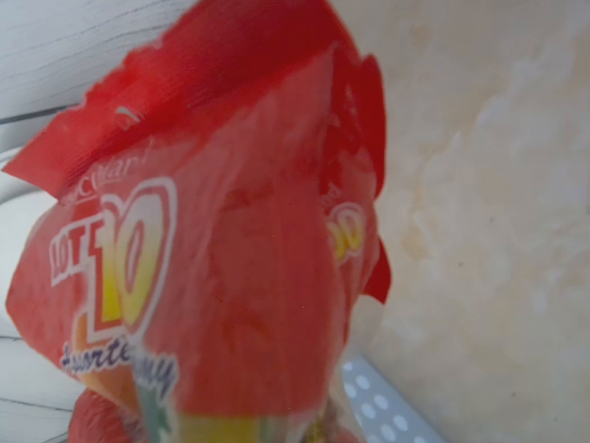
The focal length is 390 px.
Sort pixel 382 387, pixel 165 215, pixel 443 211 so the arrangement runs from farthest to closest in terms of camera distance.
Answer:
pixel 382 387 > pixel 443 211 > pixel 165 215

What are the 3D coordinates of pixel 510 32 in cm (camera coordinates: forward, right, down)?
(21.4, 10.1, -8.6)

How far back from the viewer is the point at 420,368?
26.1 cm

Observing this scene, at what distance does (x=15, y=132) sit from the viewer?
315 mm

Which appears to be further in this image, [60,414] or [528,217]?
[60,414]

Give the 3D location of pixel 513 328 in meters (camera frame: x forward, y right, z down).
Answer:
(0.227, 0.110, 0.052)

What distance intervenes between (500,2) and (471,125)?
0.182 ft

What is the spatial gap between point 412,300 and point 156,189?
220 mm

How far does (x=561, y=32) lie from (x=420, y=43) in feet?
0.207

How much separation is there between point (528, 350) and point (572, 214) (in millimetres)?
67

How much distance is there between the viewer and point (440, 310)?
250mm

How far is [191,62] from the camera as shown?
0.256 feet

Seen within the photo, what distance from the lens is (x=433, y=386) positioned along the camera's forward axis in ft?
0.844

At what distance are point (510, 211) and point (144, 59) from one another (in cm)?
20.1

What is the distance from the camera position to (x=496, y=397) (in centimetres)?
23.6

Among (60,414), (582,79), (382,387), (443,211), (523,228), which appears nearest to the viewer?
(582,79)

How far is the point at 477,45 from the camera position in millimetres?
223

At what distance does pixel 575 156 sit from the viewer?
20.4 cm

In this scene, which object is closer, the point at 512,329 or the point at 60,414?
the point at 512,329

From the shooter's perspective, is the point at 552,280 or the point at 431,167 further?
the point at 431,167

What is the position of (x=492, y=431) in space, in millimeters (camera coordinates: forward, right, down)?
(239, 105, 108)

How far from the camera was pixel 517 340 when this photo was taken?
0.743 feet

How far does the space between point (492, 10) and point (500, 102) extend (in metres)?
0.043
